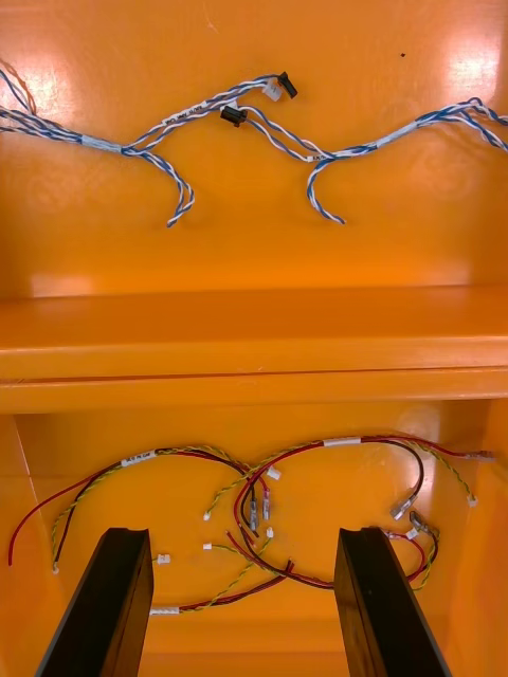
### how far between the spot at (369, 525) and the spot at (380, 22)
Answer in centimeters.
approx. 29 centimeters

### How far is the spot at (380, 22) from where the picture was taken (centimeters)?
approx. 19 centimeters

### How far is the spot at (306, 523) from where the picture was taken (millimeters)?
approx. 291 millimeters

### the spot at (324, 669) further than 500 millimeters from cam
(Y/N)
N

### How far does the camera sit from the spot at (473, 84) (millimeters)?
approx. 194 millimeters

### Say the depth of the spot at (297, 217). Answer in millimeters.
approx. 217 millimeters

